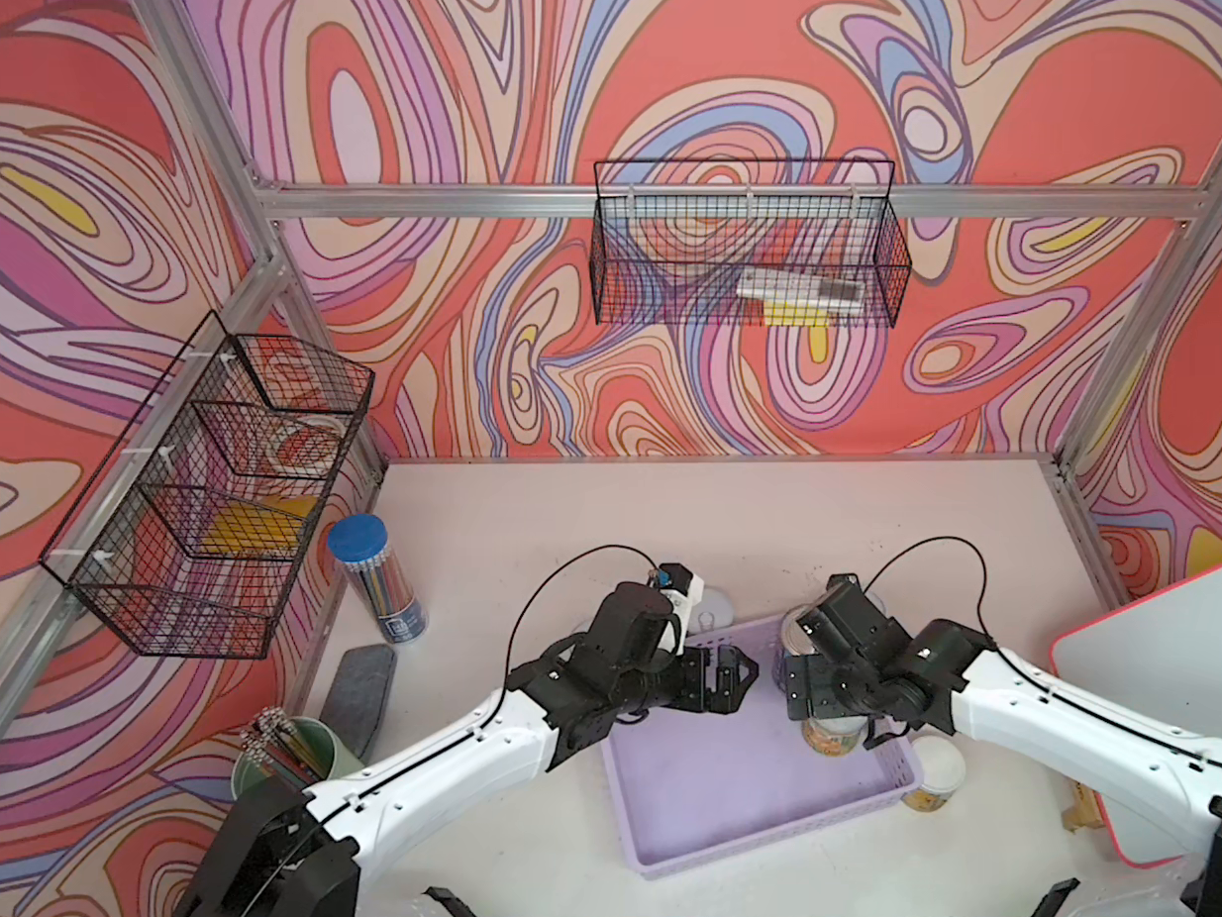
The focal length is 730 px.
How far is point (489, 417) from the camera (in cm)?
119.6
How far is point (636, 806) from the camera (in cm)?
86.8
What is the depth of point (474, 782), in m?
0.507
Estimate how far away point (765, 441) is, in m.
1.251
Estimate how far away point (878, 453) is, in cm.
126.6
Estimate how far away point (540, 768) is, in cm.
57.0
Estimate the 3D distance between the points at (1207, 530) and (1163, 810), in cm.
63.3
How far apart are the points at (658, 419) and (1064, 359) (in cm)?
64.3
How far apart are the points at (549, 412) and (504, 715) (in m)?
0.723
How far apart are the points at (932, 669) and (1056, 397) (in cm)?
80.1
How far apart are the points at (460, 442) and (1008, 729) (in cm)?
98.5
